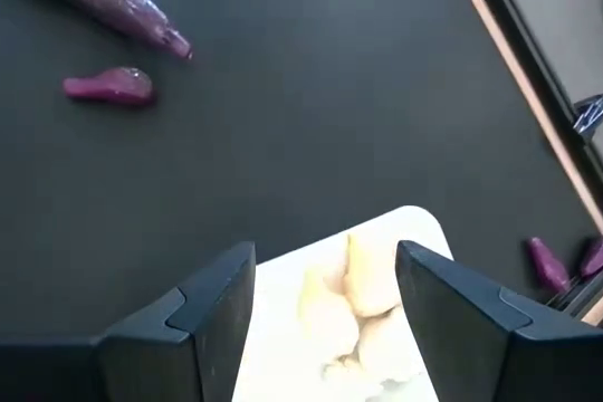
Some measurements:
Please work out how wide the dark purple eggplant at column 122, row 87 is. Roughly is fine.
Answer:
2 cm
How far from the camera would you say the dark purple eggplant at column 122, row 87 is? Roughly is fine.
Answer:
25 cm
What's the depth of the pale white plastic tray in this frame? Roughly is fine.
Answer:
27 cm
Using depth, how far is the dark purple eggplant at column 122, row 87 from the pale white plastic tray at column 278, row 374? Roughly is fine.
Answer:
23 cm
